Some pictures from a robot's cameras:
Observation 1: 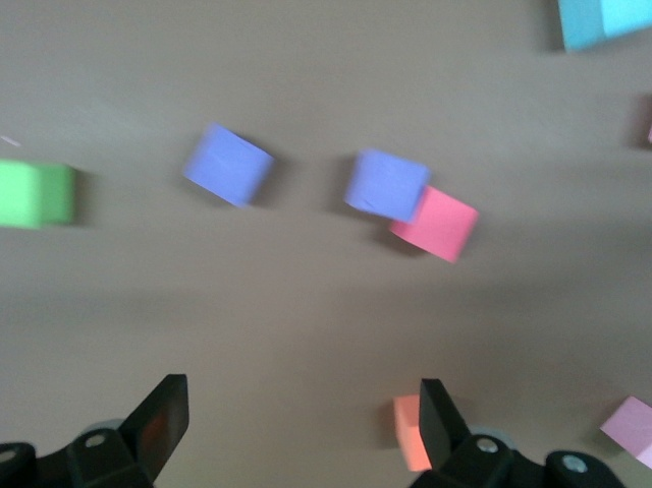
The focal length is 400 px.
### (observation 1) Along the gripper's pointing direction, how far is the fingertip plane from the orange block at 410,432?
About 0.276 m.

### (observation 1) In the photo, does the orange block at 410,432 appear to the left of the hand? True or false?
False.

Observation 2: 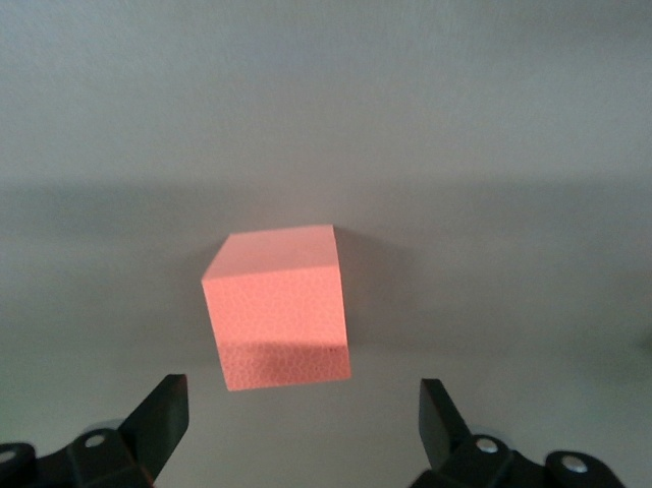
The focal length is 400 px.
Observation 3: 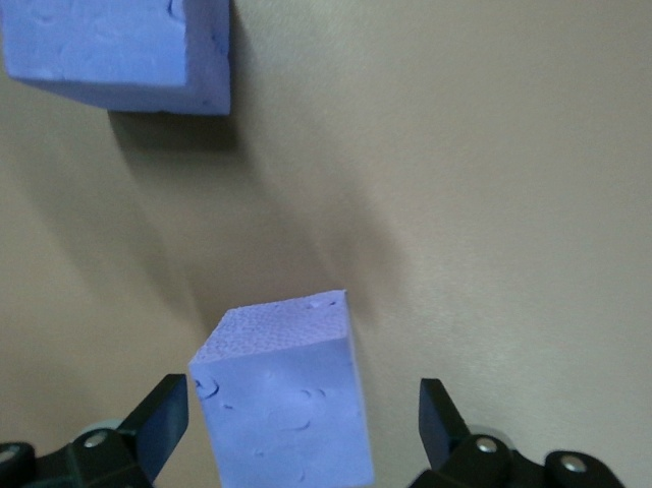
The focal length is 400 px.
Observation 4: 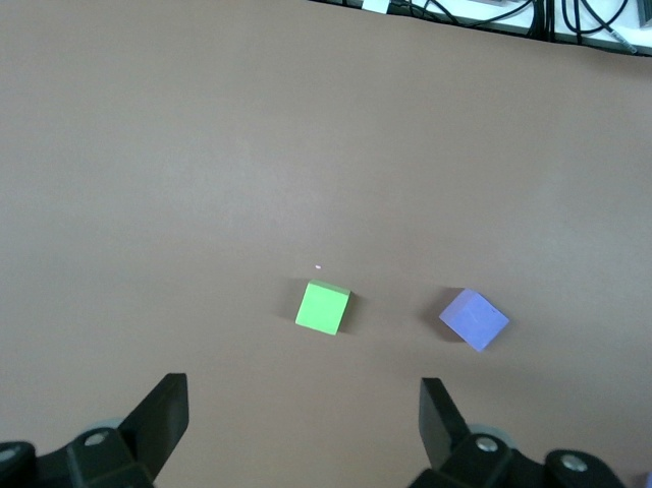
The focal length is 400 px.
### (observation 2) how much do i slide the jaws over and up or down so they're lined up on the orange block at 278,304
0.012 m to the left; 0.037 m up.

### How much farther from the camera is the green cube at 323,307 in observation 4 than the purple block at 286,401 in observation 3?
0.406 m.

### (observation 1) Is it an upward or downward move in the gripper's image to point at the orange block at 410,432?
Down.

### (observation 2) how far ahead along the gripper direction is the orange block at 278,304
About 0.010 m.

